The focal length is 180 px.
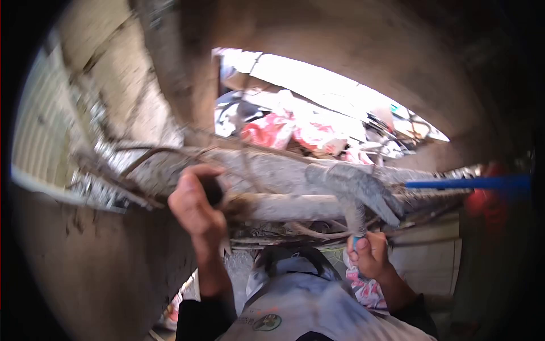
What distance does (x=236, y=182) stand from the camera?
314 mm

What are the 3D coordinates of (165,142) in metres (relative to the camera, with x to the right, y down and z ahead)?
(-0.393, -0.101, 0.513)

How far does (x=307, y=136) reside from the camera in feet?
3.227

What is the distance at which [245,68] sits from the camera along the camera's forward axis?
1186 millimetres

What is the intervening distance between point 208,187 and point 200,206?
0.094 feet

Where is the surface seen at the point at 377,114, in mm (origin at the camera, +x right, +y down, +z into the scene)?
(1087, -612, 1610)

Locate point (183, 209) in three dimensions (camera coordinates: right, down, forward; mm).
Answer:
(-104, 43, 169)

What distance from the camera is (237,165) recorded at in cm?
31.9

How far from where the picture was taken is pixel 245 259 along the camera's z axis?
1.535 m

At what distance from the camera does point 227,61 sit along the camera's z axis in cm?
109.5

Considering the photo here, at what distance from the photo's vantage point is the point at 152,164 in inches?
11.04

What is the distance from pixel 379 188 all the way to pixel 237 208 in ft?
0.585

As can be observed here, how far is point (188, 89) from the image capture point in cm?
21.7

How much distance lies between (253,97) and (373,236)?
3.900 ft

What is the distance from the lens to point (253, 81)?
4.096 feet
